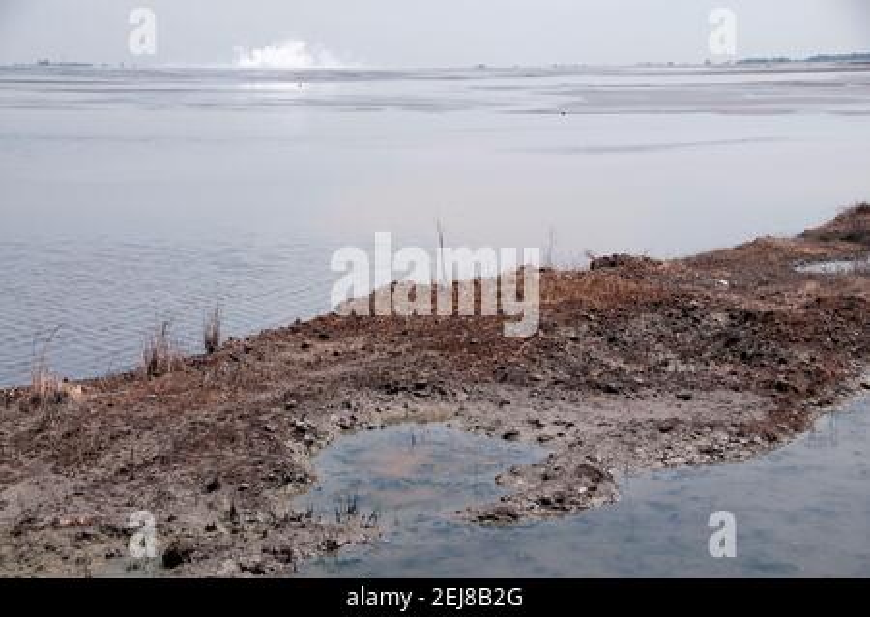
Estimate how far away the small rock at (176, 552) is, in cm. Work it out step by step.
Endpoints: (162, 553), (193, 553)
Actual size ~ 26.9 cm
Size in pixels = 193 - 162 = 31 px
Focal length ~ 1130 px
Depth = focal length * actual size / size in pixels = 1130 * 26.9 / 31 = 980.5 cm
